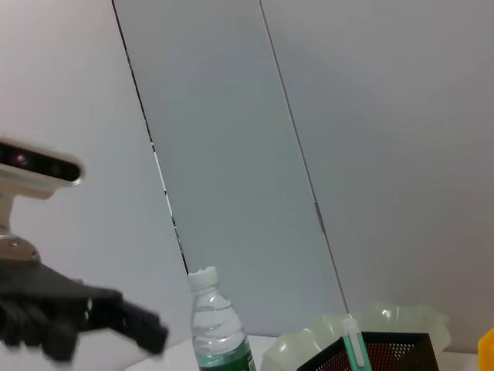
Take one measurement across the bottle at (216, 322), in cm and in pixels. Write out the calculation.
Actual size ≈ 5.4 cm
Endpoints: (191, 329), (238, 317)
Size in the image = √((238 - 191)² + (329 - 317)²) = 49 px
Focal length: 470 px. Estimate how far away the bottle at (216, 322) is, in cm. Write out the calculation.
Depth = focal length × actual size / size in the image = 470 × 5.4 / 49 = 51.8 cm
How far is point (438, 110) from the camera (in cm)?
53.3
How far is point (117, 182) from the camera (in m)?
0.950
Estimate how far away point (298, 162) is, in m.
0.705
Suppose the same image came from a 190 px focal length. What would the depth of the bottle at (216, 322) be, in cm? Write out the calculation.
Depth = focal length × actual size / size in the image = 190 × 5.4 / 49 = 20.9 cm
